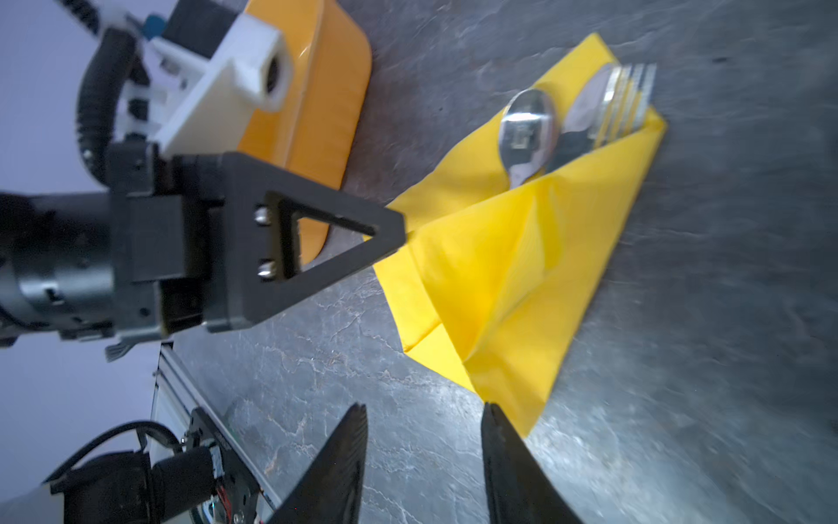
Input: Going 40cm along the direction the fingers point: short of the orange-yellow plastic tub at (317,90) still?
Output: no
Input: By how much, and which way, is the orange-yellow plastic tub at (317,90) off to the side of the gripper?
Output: 7.9cm to the left
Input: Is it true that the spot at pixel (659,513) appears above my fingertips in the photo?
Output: no
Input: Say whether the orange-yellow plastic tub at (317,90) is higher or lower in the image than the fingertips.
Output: higher
